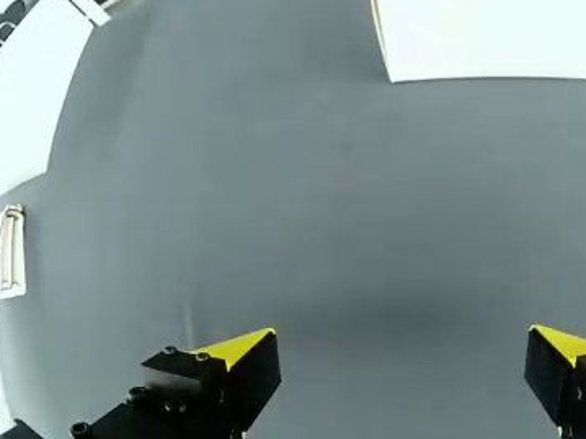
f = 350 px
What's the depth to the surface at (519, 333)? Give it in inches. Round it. Depth: 8 in.
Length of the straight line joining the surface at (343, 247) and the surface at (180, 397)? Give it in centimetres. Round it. Approximately 20 cm.
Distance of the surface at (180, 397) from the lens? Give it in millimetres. About 78 mm from the camera.
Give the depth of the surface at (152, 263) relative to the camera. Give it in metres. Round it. The depth is 0.33 m.
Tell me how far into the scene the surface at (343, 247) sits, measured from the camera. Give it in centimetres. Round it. Estimated at 26 cm.
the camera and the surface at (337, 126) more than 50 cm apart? no
